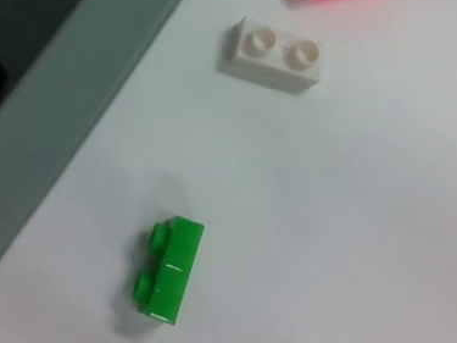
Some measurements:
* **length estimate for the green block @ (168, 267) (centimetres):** 3.1
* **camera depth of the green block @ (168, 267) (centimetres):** 23.0
